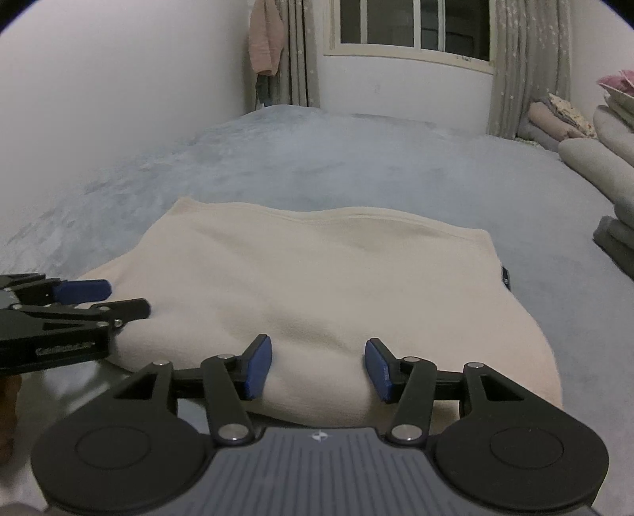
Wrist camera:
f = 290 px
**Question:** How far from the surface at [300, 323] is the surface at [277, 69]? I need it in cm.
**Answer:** 228.3 cm.

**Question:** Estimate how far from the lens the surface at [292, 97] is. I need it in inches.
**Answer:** 80.8 in.

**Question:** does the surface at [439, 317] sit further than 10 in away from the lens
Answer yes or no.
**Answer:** No.

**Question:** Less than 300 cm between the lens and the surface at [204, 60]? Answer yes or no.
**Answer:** Yes.

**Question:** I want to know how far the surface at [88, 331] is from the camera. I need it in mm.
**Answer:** 117 mm.

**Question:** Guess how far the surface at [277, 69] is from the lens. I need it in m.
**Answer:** 1.793 m.

